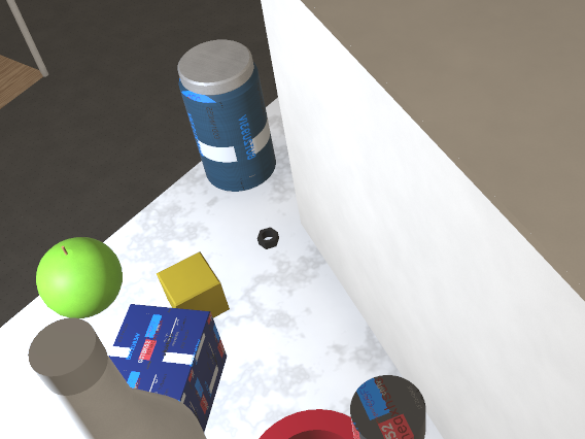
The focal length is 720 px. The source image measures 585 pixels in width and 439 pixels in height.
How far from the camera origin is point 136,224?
79.1cm

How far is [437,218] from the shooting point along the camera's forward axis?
0.412 metres

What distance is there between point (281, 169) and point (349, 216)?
0.828 feet

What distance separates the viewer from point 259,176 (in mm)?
790

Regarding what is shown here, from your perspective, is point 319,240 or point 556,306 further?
point 319,240

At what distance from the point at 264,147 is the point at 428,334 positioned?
1.085ft

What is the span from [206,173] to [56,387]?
496mm

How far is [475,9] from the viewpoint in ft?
1.471

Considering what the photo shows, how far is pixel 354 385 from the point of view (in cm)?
62.8

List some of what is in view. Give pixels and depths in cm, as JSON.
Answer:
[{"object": "nut", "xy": [266, 234], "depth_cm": 75.1}, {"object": "jar", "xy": [228, 114], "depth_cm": 71.6}, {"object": "cube", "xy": [194, 285], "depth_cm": 66.6}]

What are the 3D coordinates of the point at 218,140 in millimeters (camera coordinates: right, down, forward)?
(-75, -80, 741)

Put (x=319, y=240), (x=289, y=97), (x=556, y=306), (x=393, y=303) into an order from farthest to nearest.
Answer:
(x=319, y=240), (x=289, y=97), (x=393, y=303), (x=556, y=306)

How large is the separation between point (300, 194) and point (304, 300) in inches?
4.06

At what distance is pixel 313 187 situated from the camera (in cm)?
64.8

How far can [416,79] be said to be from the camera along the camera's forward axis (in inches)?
16.12

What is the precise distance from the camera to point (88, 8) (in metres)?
2.295

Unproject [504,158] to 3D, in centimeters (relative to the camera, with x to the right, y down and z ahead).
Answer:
(10.6, -3.1, 36.0)
